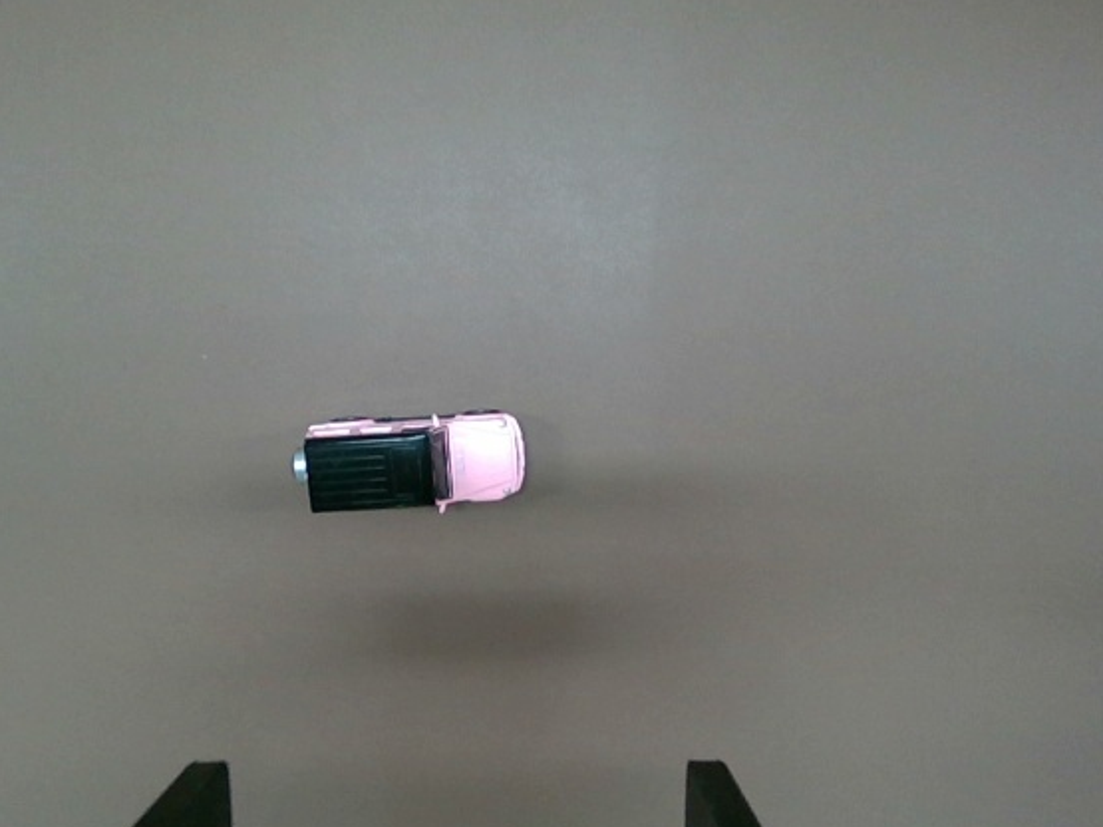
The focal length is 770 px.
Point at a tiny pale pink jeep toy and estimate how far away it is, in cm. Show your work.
Location: (460, 458)
Opposite edges: (406, 418), (411, 505)
Span in the image = √((411 − 406)² + (505 − 418)²) = 87 px
Real span ≈ 5.1 cm
Distance = focal length × real span / span in the image = 770 × 5.1 / 87 = 45.1 cm
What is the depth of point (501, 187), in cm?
44.6
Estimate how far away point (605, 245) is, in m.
0.452
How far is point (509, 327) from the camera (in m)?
0.461
